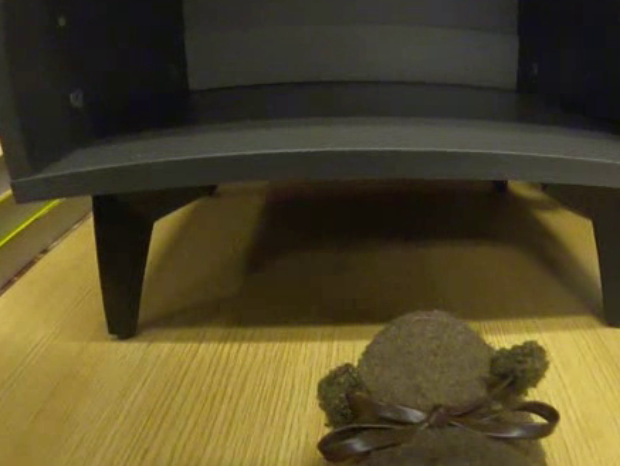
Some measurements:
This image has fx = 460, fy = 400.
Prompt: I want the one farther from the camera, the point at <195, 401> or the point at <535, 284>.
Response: The point at <535, 284>.

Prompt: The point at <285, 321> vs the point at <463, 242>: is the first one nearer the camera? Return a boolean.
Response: True

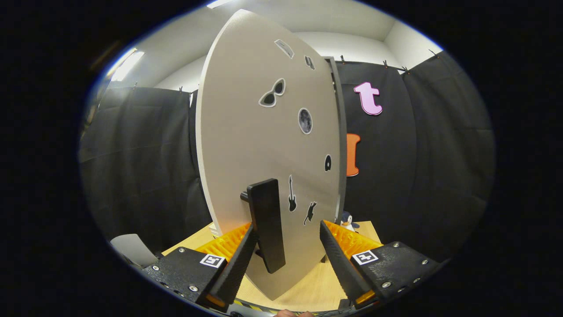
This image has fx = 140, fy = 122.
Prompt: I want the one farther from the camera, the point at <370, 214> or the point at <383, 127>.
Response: The point at <370, 214>.

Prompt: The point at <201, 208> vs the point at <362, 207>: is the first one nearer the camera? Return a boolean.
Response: False

